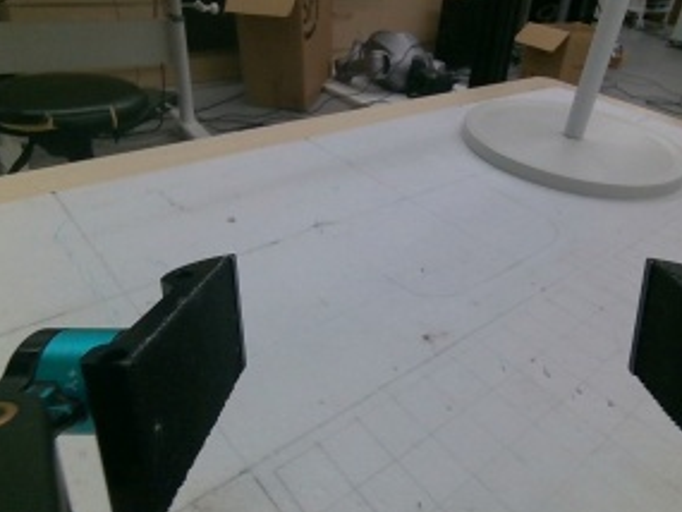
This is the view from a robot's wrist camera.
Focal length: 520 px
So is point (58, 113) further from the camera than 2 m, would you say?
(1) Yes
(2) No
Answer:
(2) No
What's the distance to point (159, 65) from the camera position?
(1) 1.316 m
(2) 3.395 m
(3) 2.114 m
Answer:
(3) 2.114 m
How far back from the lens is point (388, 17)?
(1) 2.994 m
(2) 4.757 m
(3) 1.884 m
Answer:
(1) 2.994 m
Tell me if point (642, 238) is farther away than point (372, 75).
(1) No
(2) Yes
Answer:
(1) No
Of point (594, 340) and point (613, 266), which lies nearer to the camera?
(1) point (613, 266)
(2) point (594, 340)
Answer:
(2) point (594, 340)
